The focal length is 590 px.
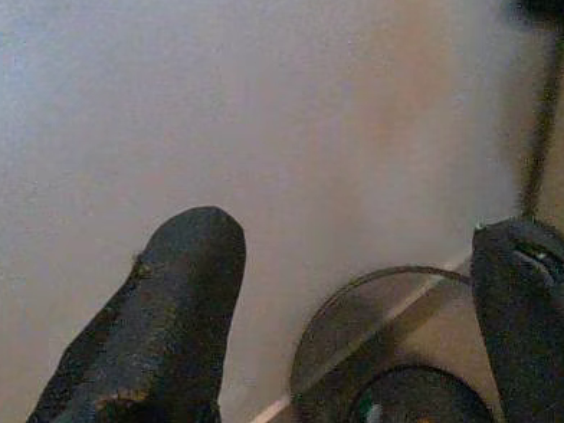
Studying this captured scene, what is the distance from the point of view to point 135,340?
0.068 metres

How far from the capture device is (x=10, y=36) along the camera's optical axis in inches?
10.58

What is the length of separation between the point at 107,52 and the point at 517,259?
0.871ft

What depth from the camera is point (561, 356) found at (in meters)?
0.068

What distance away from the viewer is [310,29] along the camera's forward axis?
0.375 metres

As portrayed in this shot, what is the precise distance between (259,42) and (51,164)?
14.1 centimetres

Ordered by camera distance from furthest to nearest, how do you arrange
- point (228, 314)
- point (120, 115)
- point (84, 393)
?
point (120, 115), point (228, 314), point (84, 393)

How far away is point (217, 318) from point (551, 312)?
0.045m

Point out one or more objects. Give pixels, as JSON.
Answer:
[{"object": "bin", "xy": [402, 387]}]

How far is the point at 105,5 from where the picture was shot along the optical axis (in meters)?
0.285

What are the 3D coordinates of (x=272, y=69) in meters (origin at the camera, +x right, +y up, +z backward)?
(-0.006, 0.091, -0.377)

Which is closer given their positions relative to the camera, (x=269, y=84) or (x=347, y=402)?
(x=269, y=84)

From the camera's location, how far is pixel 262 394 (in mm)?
667

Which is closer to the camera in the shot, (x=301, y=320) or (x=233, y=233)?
(x=233, y=233)

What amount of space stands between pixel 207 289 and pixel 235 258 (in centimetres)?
2.0

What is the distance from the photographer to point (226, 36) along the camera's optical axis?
0.339 m

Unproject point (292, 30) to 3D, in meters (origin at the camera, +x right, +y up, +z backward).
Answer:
(0.007, 0.114, -0.368)

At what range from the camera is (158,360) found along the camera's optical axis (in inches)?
2.58
